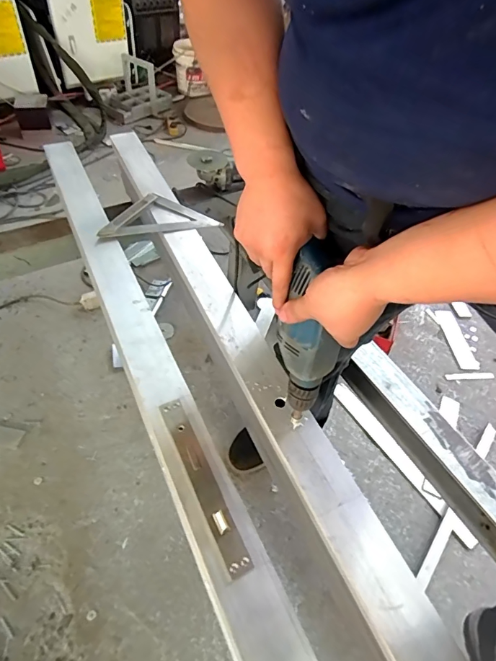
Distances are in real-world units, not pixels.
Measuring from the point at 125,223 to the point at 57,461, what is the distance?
0.632 m

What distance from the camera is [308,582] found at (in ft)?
3.109

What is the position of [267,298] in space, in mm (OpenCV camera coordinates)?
(66, -118, 1467)

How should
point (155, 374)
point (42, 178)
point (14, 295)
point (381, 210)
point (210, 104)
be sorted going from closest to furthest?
point (381, 210) → point (155, 374) → point (14, 295) → point (42, 178) → point (210, 104)

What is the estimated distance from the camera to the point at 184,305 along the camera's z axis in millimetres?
1405

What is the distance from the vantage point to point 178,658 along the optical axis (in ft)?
2.798

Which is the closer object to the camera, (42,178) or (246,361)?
(246,361)

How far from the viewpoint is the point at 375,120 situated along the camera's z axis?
25.7 centimetres

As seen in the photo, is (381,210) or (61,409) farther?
(61,409)

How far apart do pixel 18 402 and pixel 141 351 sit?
74.8 cm

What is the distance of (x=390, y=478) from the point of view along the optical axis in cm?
111.0

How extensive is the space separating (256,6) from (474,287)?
0.296 meters

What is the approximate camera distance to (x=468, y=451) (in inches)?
31.32

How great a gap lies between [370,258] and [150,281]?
4.179ft

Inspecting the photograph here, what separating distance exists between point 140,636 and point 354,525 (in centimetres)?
60.9

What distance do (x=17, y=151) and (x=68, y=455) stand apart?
1.770 metres

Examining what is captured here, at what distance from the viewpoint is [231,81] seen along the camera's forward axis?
1.236ft

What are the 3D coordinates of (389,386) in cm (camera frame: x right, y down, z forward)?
(29.2, 11.3, 87.2)

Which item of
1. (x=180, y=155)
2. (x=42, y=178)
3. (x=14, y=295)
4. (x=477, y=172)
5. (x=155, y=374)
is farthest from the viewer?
(x=180, y=155)

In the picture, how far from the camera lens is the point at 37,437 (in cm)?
111.5

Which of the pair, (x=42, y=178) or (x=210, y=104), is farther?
(x=210, y=104)

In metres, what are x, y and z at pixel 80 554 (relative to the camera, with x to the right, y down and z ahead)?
(-0.379, 0.502, 0.953)

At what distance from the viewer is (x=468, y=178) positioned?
25.9 cm
